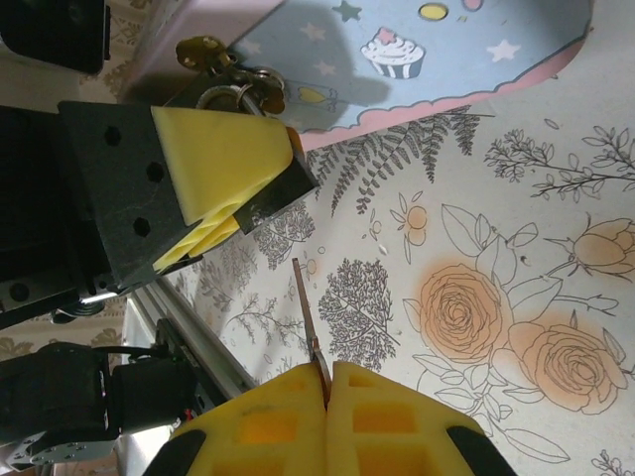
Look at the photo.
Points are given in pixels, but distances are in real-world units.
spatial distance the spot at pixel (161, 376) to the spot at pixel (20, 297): 10.2 in
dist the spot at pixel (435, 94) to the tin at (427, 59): 0.5 in
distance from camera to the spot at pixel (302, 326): 9.4 in
